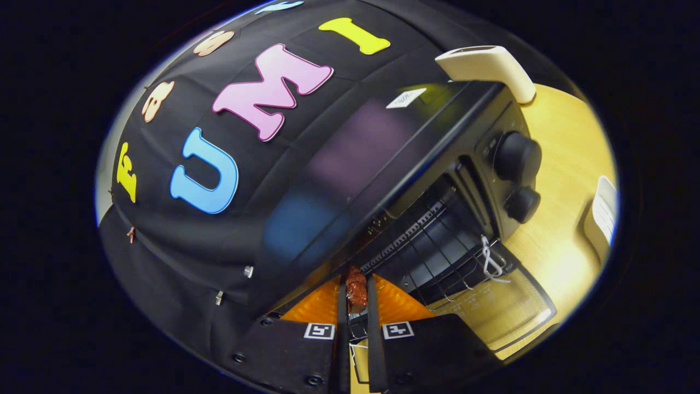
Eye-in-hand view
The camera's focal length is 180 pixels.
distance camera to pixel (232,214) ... 583 mm
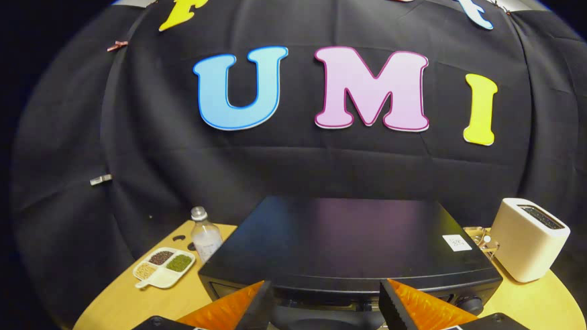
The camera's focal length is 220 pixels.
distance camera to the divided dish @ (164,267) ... 404 mm
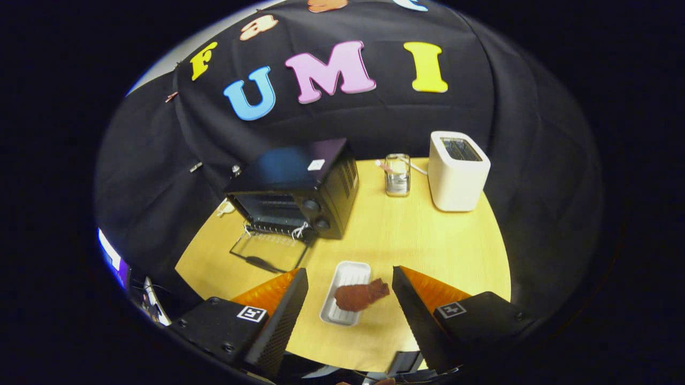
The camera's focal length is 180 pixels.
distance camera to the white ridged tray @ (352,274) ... 319 mm
